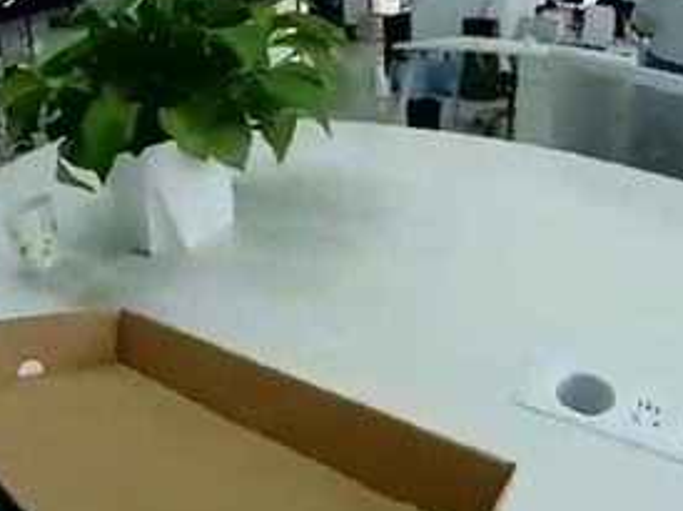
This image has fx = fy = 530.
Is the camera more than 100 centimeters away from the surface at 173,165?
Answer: no
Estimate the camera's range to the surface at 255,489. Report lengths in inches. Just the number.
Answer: 9.2
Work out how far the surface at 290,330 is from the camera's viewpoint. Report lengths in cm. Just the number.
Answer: 41.4
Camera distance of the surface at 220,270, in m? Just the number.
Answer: 0.520
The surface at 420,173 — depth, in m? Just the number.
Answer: 0.737
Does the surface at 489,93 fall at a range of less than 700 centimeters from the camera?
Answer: yes
